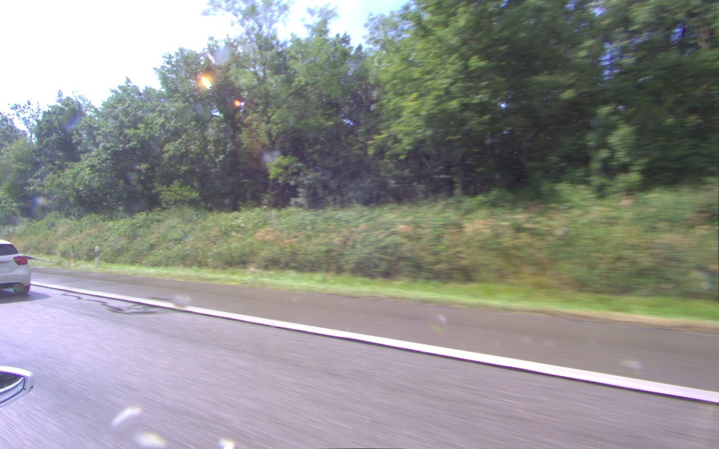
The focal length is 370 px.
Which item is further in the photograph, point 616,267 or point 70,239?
point 70,239

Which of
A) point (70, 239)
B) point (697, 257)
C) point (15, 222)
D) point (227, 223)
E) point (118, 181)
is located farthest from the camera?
point (15, 222)

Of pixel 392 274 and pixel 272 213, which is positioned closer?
pixel 392 274

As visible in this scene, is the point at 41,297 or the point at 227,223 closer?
the point at 41,297

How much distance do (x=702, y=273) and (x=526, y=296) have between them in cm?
364

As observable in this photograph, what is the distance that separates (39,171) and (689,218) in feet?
175

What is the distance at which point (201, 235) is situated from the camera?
18955 millimetres

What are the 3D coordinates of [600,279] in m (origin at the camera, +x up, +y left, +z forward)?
(-1.14, -5.93, 9.08)

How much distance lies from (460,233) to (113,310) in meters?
9.70

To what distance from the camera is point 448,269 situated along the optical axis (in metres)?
11.1

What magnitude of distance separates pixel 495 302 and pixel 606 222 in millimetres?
5038

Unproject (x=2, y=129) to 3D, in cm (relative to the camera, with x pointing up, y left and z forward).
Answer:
(1193, 4350, 4472)

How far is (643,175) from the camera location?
12964mm

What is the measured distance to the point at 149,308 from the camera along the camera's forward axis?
304 inches

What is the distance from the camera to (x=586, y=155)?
1314 centimetres

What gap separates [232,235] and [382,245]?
915cm

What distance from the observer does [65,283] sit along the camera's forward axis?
11.7 m

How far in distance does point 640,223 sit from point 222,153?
22525 millimetres

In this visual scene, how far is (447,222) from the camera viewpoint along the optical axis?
12289mm

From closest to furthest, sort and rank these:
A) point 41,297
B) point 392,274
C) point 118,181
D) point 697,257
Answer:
point 697,257
point 41,297
point 392,274
point 118,181

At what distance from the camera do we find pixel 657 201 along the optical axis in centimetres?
1049

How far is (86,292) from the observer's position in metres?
9.86

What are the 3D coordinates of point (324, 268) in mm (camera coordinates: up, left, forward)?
(-1304, 1308, 13372)
